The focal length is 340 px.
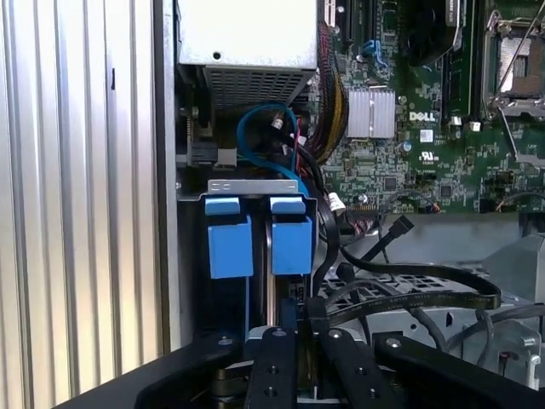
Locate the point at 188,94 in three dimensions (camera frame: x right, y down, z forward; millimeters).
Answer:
(-44, -59, 173)

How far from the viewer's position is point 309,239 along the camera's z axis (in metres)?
0.17

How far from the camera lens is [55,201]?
11.62 inches

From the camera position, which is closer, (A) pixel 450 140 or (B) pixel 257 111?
(B) pixel 257 111

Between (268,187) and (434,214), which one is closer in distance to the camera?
(268,187)

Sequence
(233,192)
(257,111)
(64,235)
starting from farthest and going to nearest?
1. (64,235)
2. (257,111)
3. (233,192)

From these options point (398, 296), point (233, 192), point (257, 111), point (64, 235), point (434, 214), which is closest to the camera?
point (233, 192)

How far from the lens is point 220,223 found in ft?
0.53

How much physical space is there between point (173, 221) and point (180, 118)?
5.6cm

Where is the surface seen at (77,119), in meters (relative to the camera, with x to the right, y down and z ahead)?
(-0.172, -0.078, 0.294)

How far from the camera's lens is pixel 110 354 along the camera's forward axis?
0.31 meters

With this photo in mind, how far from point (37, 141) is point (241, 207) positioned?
9.21 inches

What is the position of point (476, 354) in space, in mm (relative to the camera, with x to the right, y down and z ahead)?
(143, 103, 234)

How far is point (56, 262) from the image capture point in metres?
0.30

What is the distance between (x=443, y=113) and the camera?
0.31m

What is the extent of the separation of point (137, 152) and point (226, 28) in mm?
190

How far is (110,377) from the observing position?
0.32 metres

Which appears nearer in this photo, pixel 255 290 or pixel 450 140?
pixel 255 290

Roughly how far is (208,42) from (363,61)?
0.20 m

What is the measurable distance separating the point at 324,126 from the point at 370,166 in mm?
95

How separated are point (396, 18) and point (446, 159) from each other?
0.452ft

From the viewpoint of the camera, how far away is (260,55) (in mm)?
149

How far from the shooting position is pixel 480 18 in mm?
305
